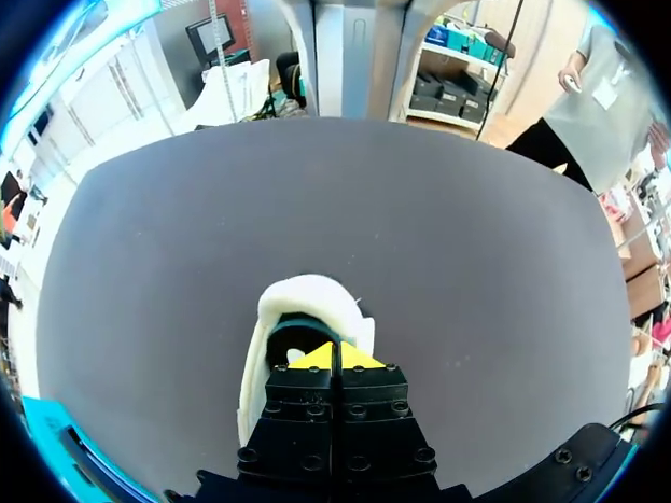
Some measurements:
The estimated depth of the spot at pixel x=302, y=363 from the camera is 8.4 cm.
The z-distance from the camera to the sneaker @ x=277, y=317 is 11.8 cm.
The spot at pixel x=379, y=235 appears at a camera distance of 24.7 cm.
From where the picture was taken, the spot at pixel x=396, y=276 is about 22.6 cm away.
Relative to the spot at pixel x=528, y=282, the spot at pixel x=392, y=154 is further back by 8.6 cm.
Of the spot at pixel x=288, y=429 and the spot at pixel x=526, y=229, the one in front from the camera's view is the spot at pixel x=288, y=429.
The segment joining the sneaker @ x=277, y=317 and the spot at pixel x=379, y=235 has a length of 16.1 cm.
